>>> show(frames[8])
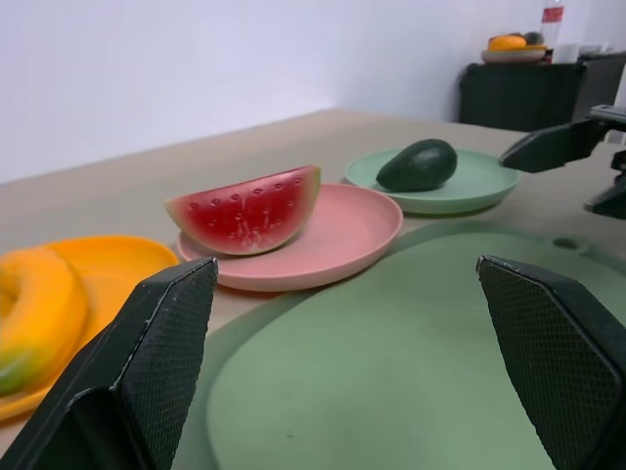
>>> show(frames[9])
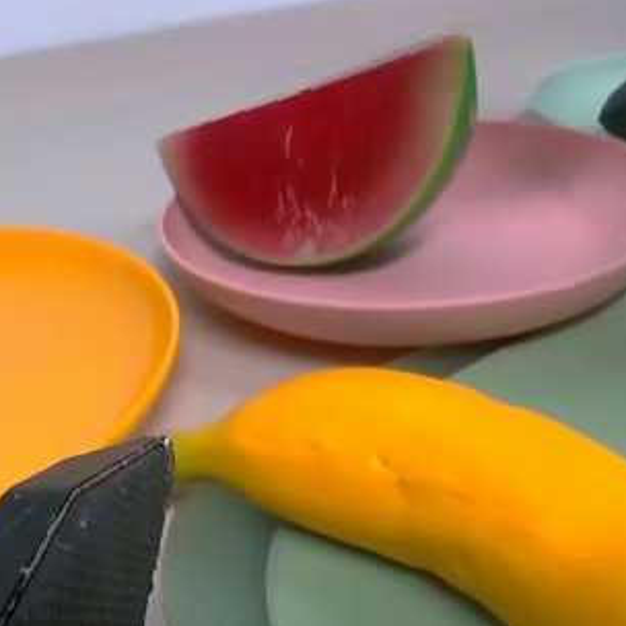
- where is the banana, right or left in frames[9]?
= right
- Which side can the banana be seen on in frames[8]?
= left
